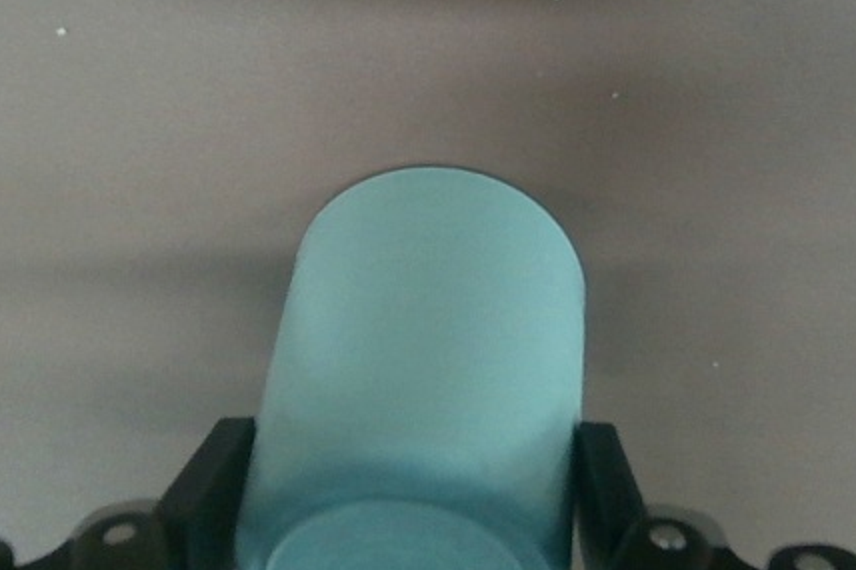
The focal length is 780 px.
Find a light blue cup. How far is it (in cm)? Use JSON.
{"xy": [403, 529], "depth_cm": 11.9}
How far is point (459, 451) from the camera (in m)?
0.122
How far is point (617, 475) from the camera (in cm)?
13.2
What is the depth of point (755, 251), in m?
0.186
